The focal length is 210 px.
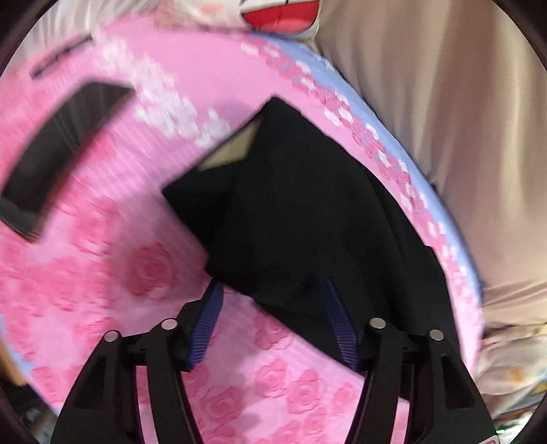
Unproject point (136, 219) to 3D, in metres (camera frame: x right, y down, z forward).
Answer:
(-0.096, -0.008, 0.126)

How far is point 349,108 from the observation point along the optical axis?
37.8cm

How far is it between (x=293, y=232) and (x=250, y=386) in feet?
0.405

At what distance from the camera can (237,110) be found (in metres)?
0.212

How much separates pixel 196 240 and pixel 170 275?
0.102ft

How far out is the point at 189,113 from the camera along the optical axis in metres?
0.178

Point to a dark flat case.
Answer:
[61,153]

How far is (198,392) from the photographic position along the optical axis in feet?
0.339

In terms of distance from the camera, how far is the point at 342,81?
40.8 cm

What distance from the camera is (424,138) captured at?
35.8cm

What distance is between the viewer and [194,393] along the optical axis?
4.01 inches

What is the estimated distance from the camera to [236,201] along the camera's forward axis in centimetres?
15.2

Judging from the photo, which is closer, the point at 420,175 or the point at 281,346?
the point at 281,346

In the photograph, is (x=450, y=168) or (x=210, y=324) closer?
(x=210, y=324)

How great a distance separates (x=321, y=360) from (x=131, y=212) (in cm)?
19.1

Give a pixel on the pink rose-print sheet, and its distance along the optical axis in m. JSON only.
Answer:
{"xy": [102, 273], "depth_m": 0.100}

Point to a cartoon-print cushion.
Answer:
(280, 17)

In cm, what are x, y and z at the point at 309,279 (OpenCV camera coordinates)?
(2.8, 3.8, 16.2)

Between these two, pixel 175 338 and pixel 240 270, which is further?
pixel 240 270

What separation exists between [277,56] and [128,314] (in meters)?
0.482
